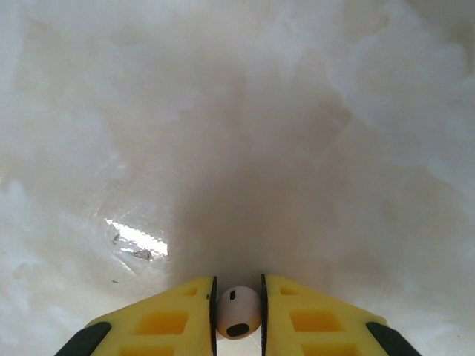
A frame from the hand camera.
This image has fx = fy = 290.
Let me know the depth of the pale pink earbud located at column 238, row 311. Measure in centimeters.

8.4 centimeters or so.

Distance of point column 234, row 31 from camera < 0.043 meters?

No.

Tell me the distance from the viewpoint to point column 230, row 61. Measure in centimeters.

The camera is 8.0 centimeters from point column 230, row 61.

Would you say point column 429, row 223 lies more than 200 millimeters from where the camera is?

No.

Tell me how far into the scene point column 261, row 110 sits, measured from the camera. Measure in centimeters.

8.2 centimeters from the camera.

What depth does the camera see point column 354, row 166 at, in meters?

The depth is 0.085 meters.

